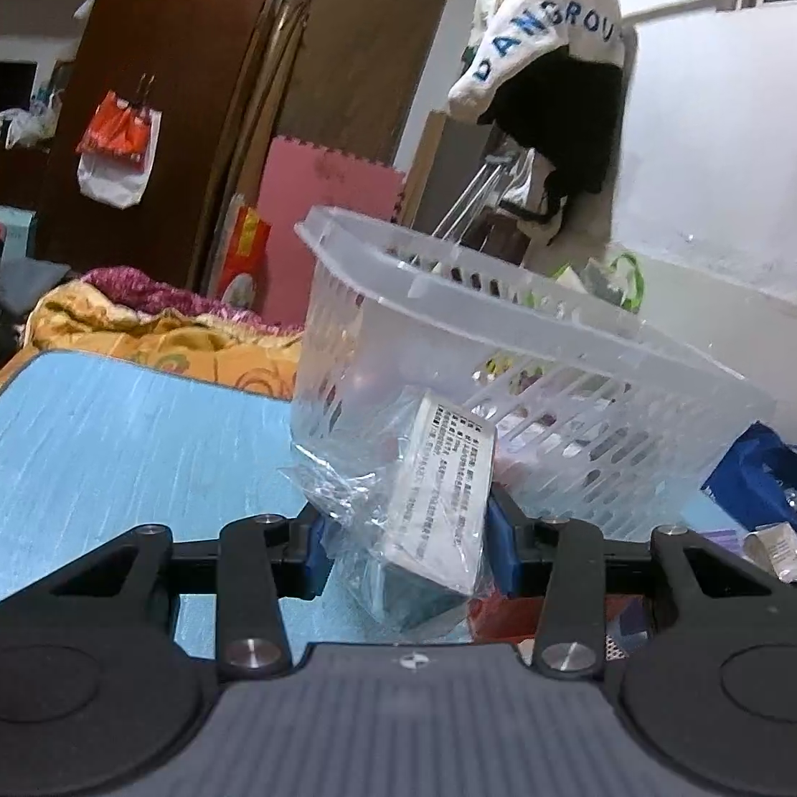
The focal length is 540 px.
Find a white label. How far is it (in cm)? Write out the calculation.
Pixel: (438, 500)
Opposite edges: (395, 483), (486, 502)
Size in the image = √((486 - 395)² + (502 - 483)²) = 93 px
Actual size ≈ 2.4 cm
Distance = focal length × actual size / size in the image = 540 × 2.4 / 93 = 13.9 cm
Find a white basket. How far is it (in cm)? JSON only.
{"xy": [614, 420], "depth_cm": 21.7}
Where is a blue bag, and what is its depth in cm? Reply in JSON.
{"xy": [750, 480], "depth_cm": 64.7}
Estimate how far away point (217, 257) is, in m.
2.32
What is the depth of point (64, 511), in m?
0.17
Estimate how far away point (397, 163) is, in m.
2.73
